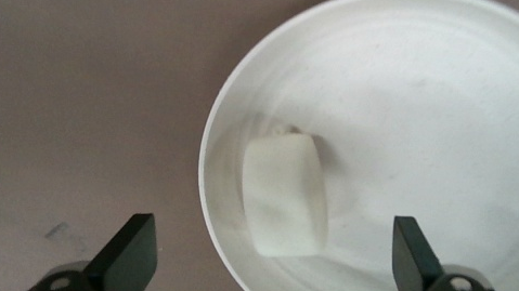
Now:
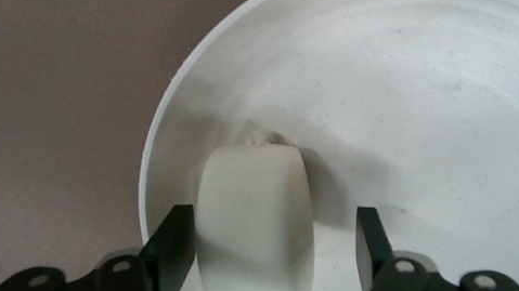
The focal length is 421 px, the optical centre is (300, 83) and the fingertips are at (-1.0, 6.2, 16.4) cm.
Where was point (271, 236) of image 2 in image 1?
[295, 196]
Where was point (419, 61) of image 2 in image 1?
[393, 66]
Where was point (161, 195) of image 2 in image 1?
[215, 175]
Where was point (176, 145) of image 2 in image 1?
[223, 139]
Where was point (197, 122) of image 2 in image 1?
[237, 121]
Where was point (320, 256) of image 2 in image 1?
[332, 216]
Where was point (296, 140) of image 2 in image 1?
[308, 129]
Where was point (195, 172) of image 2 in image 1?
[236, 157]
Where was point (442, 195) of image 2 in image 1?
[419, 163]
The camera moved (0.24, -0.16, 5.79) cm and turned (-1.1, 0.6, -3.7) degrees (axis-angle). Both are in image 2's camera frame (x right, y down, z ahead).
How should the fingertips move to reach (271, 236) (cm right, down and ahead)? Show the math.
Match in image 1: (295, 196)
Lens distortion: small
Without the rotation = (295, 196) rotated by (1.1, -0.6, 3.7) degrees = (284, 187)
Shift in y = 187 − 236 = -49 px
Pixels from centre = 187 − 83 = 104 px
Depth = (focal length × move down − pixels from centre × move ahead) ÷ shift = (421 × (-0.16) − 104 × 5.79) ÷ (-49) = (-67.36 − 602.16) ÷ (-49) = -669.52 ÷ (-49) = 13.7 cm
Right of the camera = (x − centre x) × depth ÷ focal length = (271 − 300) × 13.7 ÷ 421 = -0.9 cm
Down from the camera = (y − centre y) × depth ÷ focal length = (236 − 83) × 13.7 ÷ 421 = 5.0 cm
From the fingertips = (right, down, depth) − fingertips = (-0.9, 5.0, 13.7) − (-1.0, 6.2, 16.4) = (0.1, -1.2, -2.7) cm
Between the fingers? maybe
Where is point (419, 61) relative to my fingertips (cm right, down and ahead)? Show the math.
Match in image 1: (393, 66)
Lens distortion: small
Without the rotation = (393, 66) rotated by (1.1, -0.6, 3.7) degrees = (390, 64)
Shift in x = 390 − 419 = -29 px
Pixels from centre = 390 − 300 = 90 px
Depth = (focal length × move right − pixels from centre × move ahead) ÷ shift = (421 × 0.24 − 90 × 5.79) ÷ (-29) = (101.04 − 521.1) ÷ (-29) = -420.06 ÷ (-29) = 14.5 cm
Right of the camera = (x − centre x) × depth ÷ focal length = (419 − 300) × 14.5 ÷ 421 = 4.1 cm
Down from the camera = (y − centre y) × depth ÷ focal length = (61 − 83) × 14.5 ÷ 421 = -0.8 cm
From the fingertips = (right, down, depth) − fingertips = (4.1, -0.8, 14.5) − (-1.0, 6.2, 16.4) = (5.1, -7.0, -1.9) cm
Between the fingers? no
